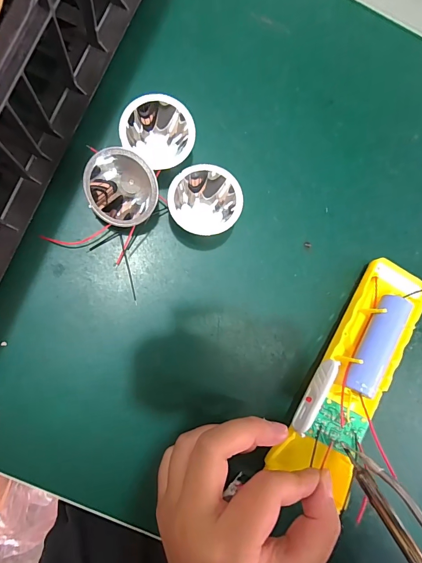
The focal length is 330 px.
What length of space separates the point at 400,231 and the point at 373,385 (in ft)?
0.38

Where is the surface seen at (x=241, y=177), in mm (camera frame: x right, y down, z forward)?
(21, -72, 237)

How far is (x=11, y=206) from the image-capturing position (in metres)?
0.20

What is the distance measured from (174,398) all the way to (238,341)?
0.06 metres

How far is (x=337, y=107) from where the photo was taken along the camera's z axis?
250 millimetres

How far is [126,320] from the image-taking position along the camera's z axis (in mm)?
215

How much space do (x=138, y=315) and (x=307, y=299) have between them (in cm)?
11.9

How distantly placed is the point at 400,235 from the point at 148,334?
0.638ft

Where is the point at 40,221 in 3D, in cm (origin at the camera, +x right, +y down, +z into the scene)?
(-11.0, -3.8, 20.2)

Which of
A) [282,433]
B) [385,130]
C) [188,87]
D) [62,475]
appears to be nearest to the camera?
[282,433]

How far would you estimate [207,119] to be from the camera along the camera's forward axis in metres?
0.23

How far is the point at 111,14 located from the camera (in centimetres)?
21.4

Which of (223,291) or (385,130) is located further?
(385,130)

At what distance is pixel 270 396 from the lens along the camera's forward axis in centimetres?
22.9

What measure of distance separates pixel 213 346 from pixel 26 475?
146 mm

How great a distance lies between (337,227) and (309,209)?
0.077ft

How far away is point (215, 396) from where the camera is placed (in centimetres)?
22.5

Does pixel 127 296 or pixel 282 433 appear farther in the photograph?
pixel 127 296

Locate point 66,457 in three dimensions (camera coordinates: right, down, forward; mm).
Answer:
(-96, 116, 206)

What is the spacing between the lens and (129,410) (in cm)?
21.3

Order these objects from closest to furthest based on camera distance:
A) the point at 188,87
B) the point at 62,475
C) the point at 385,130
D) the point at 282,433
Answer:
the point at 282,433 → the point at 62,475 → the point at 188,87 → the point at 385,130

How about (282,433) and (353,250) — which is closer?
(282,433)

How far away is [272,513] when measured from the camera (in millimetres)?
161
